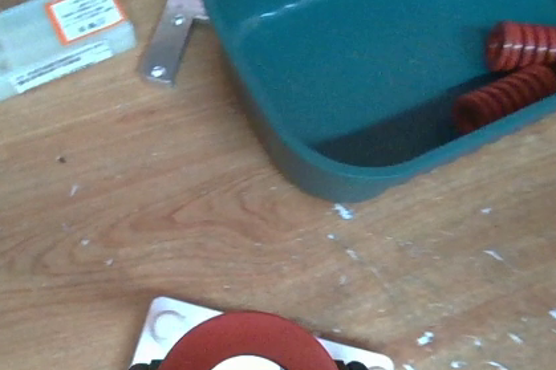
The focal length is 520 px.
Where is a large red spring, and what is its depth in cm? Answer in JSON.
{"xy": [491, 102], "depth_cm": 28.1}
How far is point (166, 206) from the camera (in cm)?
28.8
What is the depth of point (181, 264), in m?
0.28
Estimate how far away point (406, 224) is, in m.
0.29
